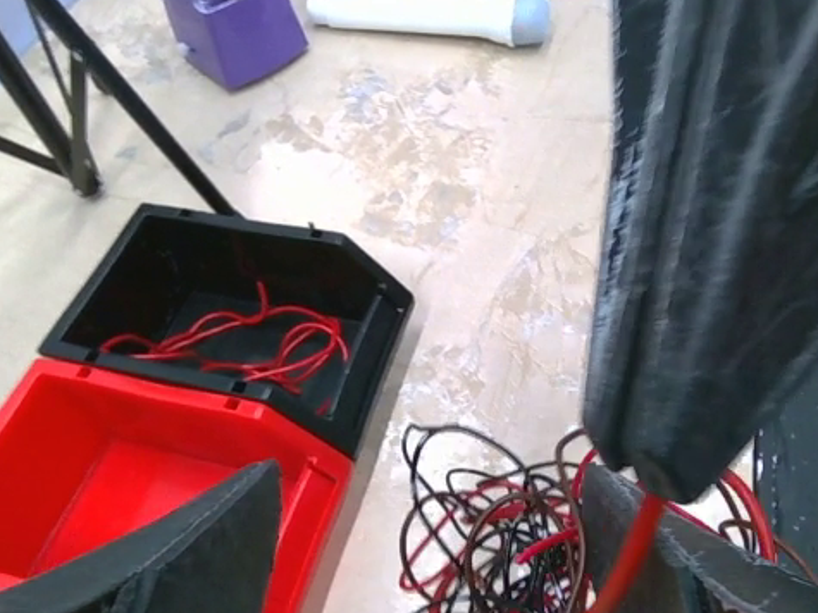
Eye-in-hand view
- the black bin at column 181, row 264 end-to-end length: 18.2 centimetres.
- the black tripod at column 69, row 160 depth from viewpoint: 50.7 centimetres.
